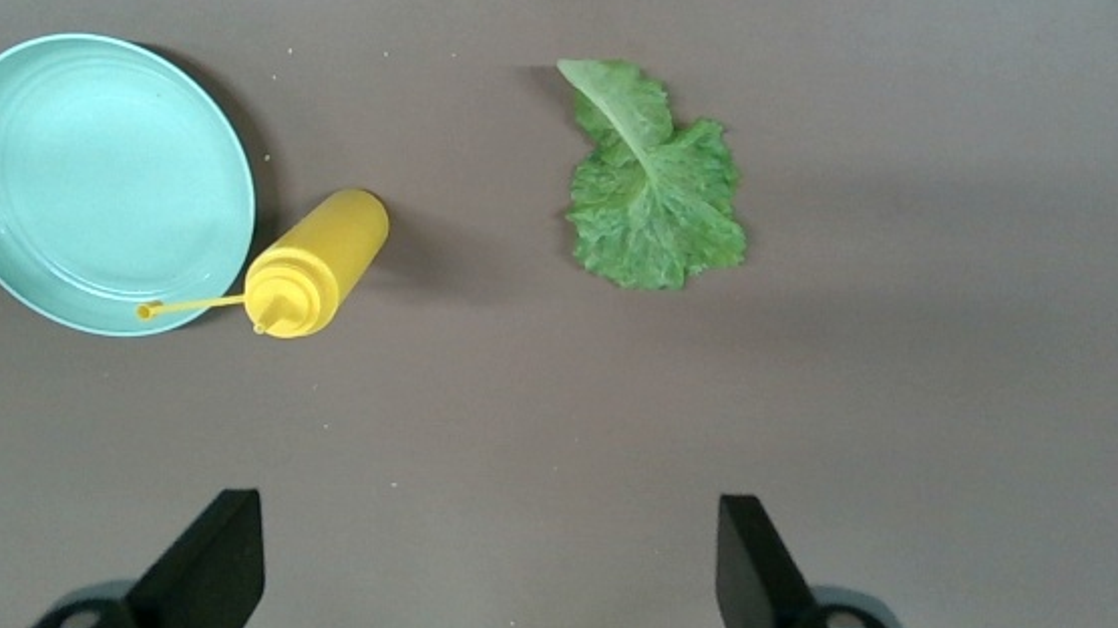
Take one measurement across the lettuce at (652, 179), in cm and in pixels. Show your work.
True size ≈ 14.1 cm
Opposite edges: (647, 74), (658, 287)
Size in the image = √((658 − 647)² + (287 − 74)²) = 213 px
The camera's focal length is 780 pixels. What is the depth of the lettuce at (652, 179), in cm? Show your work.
Distance from the camera = focal length × true size ÷ size in the image = 780 × 14.1 ÷ 213 = 51.6 cm
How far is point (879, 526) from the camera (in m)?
0.58
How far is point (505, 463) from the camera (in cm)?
57.1
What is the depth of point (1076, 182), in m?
0.51
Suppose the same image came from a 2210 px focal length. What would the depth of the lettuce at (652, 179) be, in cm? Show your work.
Distance from the camera = focal length × true size ÷ size in the image = 2210 × 14.1 ÷ 213 = 146.3 cm
